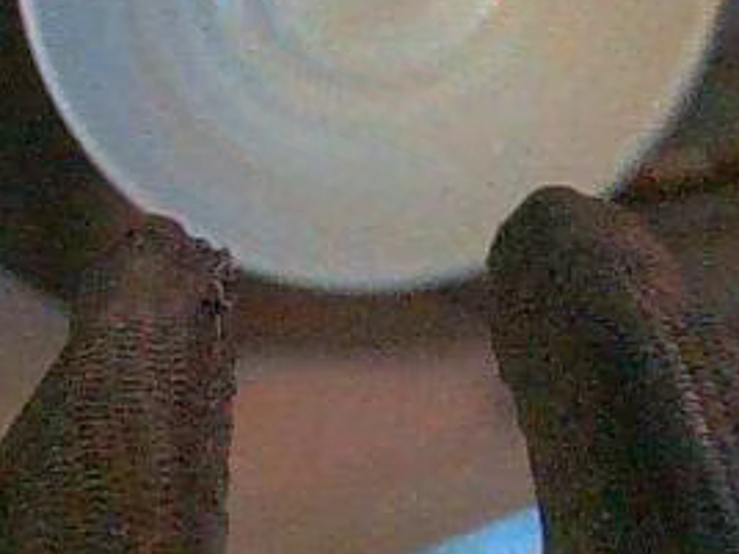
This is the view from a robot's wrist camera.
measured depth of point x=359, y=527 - 6.6 inches
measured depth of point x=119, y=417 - 2.8 inches
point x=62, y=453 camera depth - 2.7 inches
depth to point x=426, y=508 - 6.6 inches
